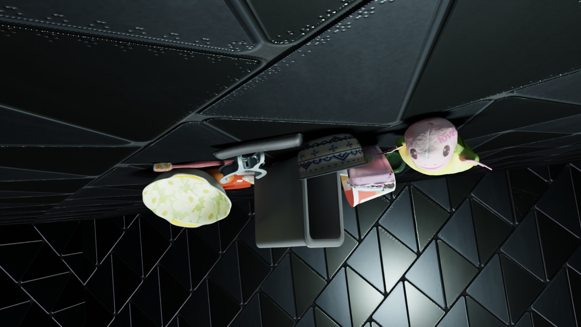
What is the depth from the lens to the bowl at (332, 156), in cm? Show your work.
Edges: (297, 162), (361, 146)
True size across the view ≈ 10.9 cm
Size in the image = sqrt((361 - 297)^2 + (162 - 146)^2) = 66 px
Focal length ≈ 420 px
Depth = focal length * true size / size in the image = 420 * 10.9 / 66 = 69.4 cm
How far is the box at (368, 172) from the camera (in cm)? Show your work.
Edges: (347, 170), (392, 170)
True size across the view ≈ 8.7 cm
Size in the image = 392 - 347 = 45 px
Depth = focal length * true size / size in the image = 420 * 8.7 / 45 = 81.2 cm
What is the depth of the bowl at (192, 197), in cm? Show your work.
Edges: (142, 201), (230, 201)
True size across the view ≈ 19.5 cm
Size in the image = 230 - 142 = 88 px
Depth = focal length * true size / size in the image = 420 * 19.5 / 88 = 93.1 cm
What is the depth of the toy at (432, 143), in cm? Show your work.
Edges: (384, 152), (491, 169)
True size across the view ≈ 18.6 cm
Size in the image = sqrt((491 - 384)^2 + (169 - 152)^2) = 108 px
Depth = focal length * true size / size in the image = 420 * 18.6 / 108 = 72.3 cm
